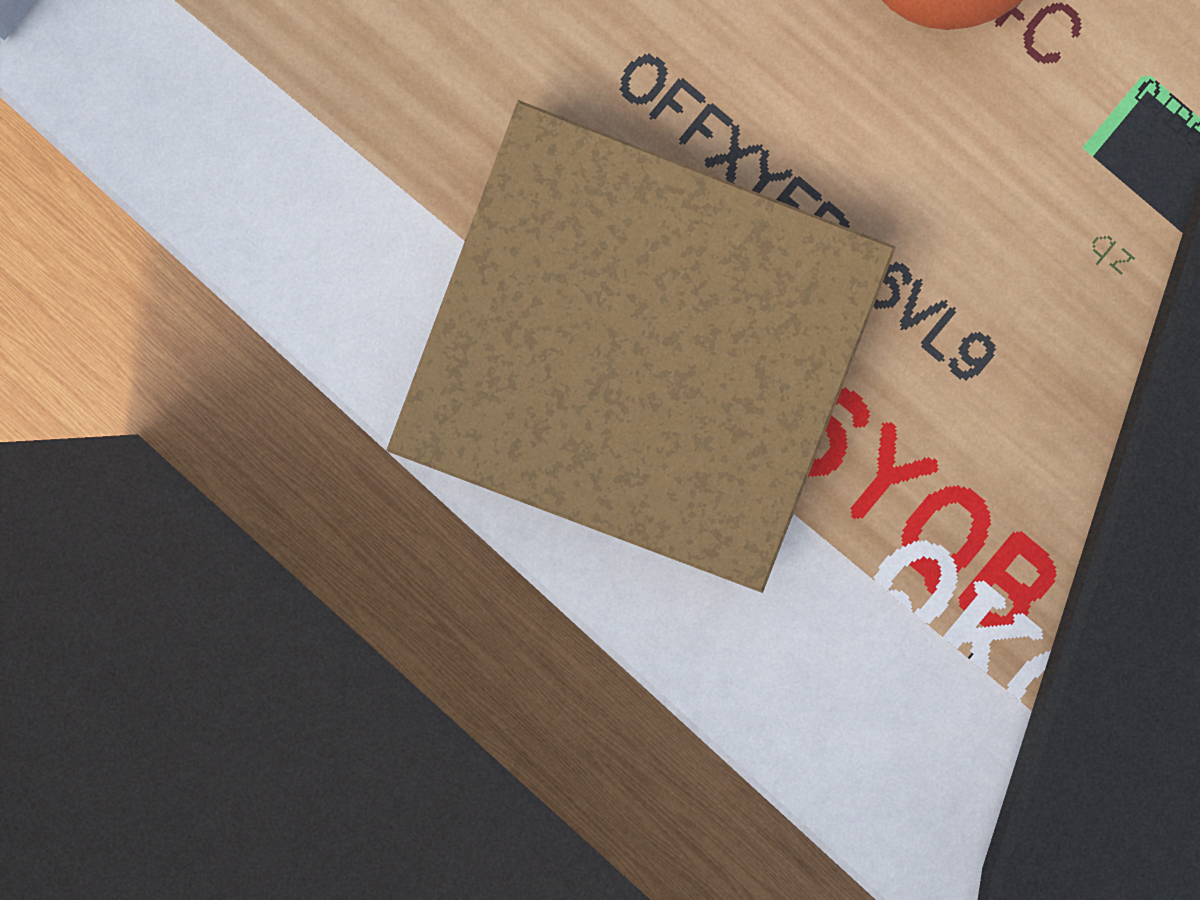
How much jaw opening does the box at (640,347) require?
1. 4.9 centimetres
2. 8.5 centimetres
2
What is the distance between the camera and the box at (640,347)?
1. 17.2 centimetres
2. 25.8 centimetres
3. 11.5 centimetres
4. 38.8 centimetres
2
